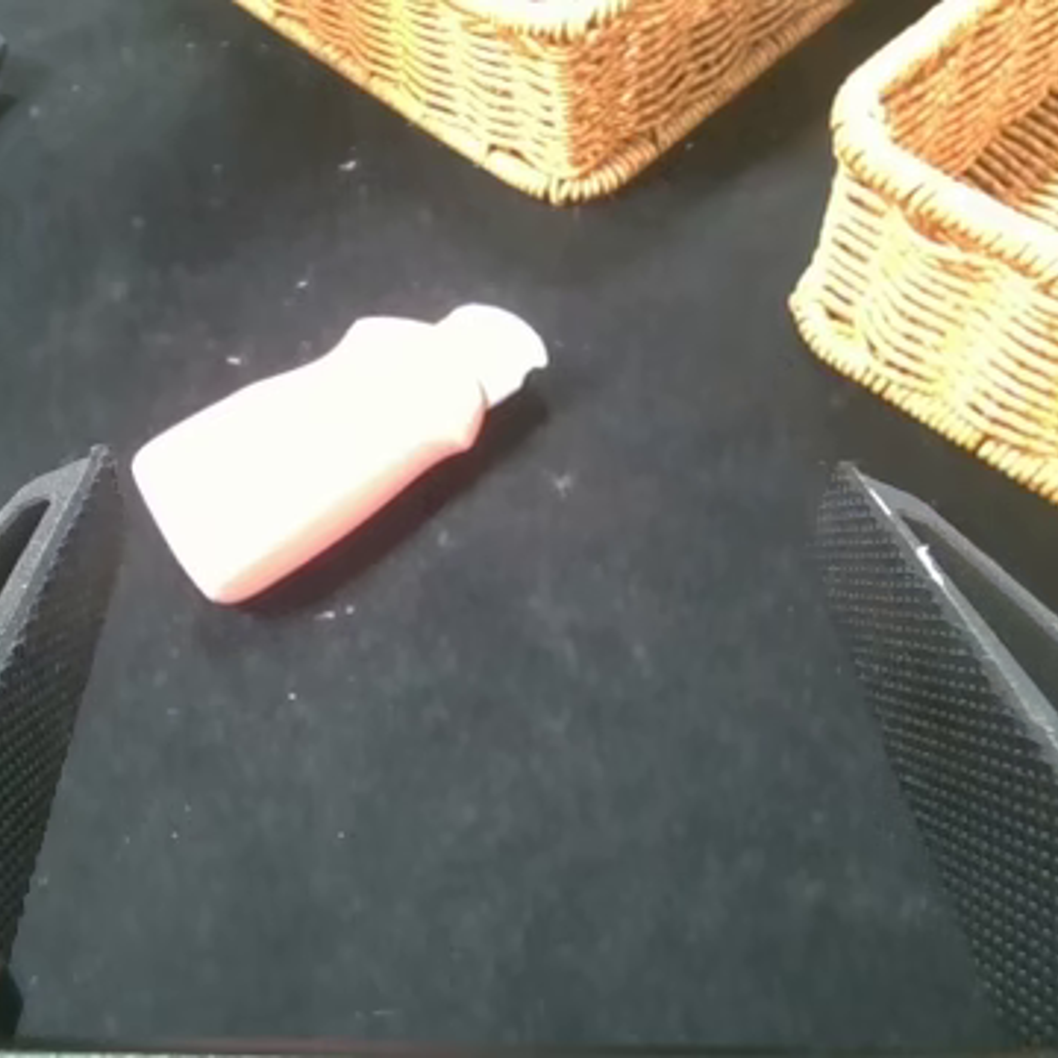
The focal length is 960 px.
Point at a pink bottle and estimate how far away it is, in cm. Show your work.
Location: (315, 456)
Endpoints: (164, 540), (525, 324)
Apparent size = √((525 − 164)² + (540 − 324)²) = 421 px
Physical size ≈ 11.7 cm
Depth = focal length × physical size ÷ apparent size = 960 × 11.7 ÷ 421 = 26.7 cm
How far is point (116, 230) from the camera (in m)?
0.352
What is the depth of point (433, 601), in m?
0.256
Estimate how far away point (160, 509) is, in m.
0.255
